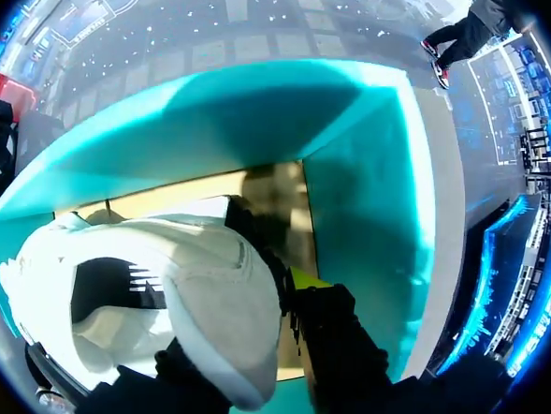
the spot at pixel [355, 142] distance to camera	0.080 metres.
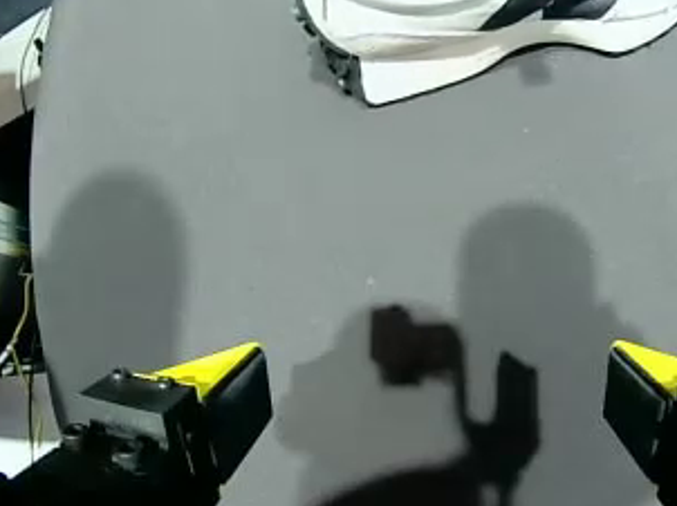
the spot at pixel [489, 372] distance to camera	0.234 metres.
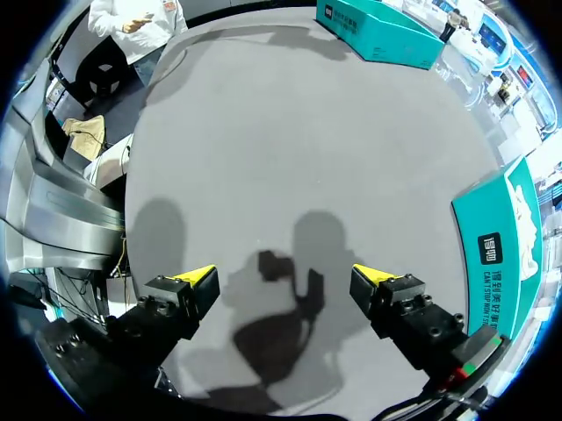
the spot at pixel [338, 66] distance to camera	0.348 metres.
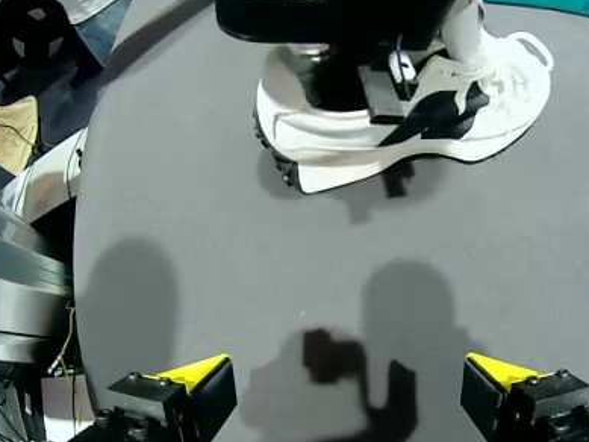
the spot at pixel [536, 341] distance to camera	0.196 metres.
